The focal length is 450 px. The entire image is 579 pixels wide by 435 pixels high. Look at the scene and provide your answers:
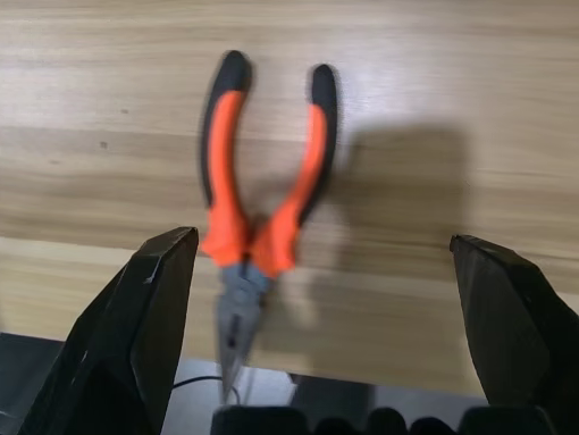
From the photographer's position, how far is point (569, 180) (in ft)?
0.619

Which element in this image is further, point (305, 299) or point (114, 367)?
point (305, 299)

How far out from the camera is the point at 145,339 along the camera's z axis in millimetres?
87

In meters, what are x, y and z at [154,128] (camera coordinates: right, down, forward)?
(-0.063, -0.042, 0.212)

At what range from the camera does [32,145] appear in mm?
225

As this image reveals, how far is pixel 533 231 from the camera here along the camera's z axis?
194 mm

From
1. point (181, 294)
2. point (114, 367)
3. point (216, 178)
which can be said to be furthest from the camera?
point (216, 178)

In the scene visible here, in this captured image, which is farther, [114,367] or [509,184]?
[509,184]

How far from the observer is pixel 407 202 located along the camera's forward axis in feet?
0.658

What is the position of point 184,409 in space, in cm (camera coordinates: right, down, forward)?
(-20.3, 37.0, 86.5)

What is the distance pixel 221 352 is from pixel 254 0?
0.159 m

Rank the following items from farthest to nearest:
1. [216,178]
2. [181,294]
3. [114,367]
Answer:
1. [216,178]
2. [181,294]
3. [114,367]

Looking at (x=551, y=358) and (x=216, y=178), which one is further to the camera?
(x=216, y=178)

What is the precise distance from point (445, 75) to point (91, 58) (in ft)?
0.532

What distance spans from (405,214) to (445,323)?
0.177 ft

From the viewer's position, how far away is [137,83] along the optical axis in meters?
0.211

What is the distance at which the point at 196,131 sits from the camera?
8.24 inches

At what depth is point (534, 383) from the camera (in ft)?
0.277

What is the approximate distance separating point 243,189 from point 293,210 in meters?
0.030

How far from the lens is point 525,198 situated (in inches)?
7.57

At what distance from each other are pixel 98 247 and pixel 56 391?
0.166 metres

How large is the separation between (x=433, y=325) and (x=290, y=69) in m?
0.132

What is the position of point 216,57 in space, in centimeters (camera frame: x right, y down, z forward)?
(-3.3, -7.2, 20.3)
